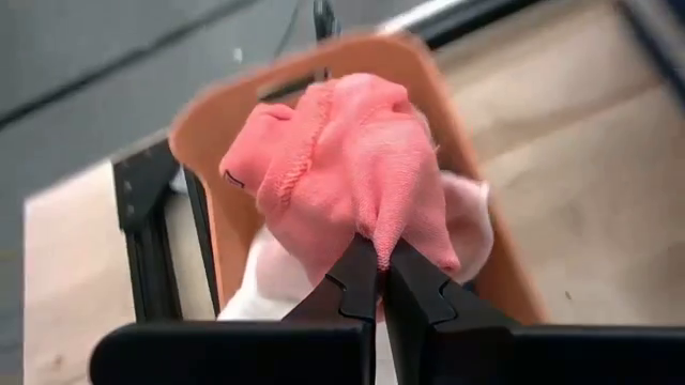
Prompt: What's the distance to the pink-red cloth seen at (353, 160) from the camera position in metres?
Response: Looks like 0.109 metres.

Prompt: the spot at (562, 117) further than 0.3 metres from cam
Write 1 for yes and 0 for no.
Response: 0

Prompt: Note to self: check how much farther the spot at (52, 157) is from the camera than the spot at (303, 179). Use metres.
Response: The spot at (52, 157) sits 1.196 metres further back.

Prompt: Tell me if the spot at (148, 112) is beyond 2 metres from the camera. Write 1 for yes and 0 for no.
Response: 0

